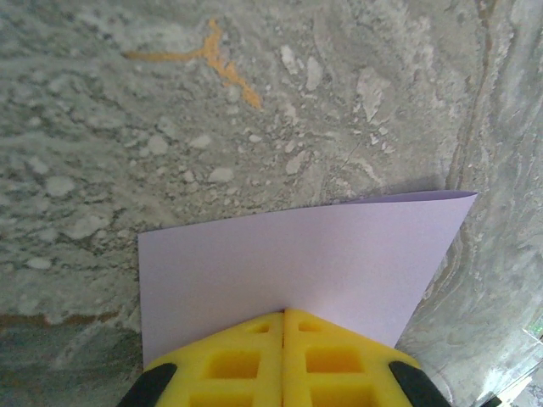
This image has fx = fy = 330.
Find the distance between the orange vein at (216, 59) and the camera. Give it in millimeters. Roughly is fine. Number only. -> 49
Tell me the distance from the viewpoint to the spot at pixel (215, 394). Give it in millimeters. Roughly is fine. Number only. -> 58
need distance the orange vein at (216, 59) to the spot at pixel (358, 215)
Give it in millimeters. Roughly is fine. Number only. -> 52
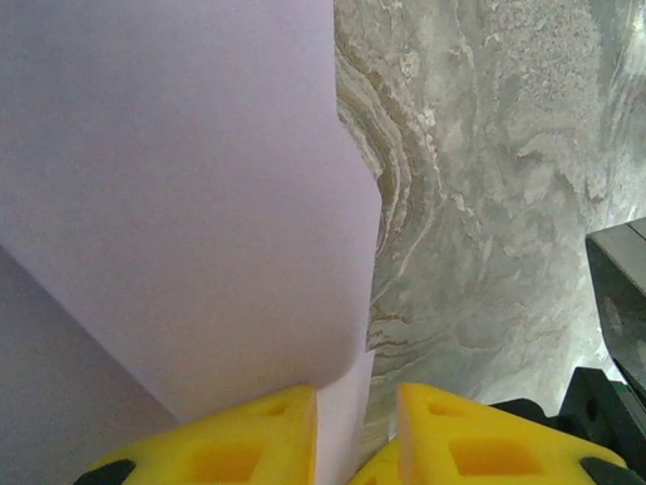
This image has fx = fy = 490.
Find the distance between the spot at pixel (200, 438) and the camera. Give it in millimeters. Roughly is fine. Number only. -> 72
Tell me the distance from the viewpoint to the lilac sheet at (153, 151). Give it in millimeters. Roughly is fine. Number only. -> 69
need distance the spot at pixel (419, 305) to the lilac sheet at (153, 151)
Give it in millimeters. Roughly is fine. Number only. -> 95
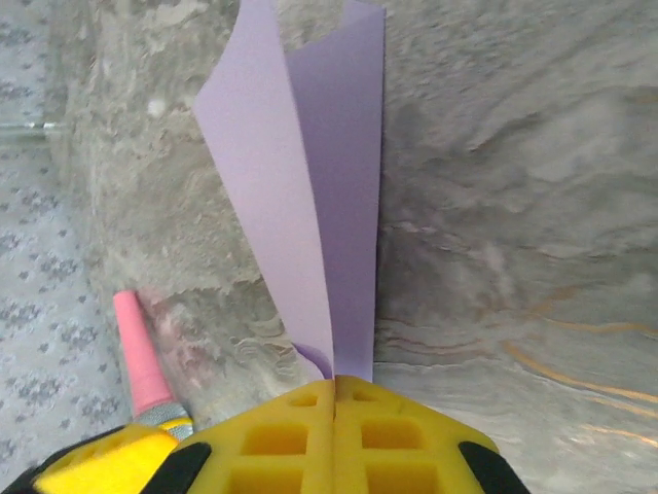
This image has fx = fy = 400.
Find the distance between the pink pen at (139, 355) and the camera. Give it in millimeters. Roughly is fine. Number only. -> 384
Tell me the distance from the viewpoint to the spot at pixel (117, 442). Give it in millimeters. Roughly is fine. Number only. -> 184
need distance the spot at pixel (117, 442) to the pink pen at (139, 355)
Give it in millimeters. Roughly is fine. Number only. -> 218
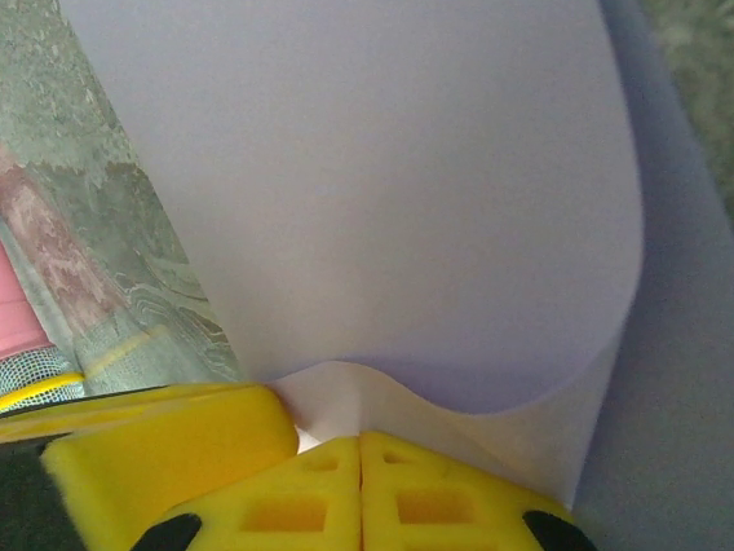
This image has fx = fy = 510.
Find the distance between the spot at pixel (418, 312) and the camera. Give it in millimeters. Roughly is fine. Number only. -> 74
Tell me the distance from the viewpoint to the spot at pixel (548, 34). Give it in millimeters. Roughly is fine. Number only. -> 45
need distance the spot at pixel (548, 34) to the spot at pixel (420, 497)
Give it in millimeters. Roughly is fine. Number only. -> 59
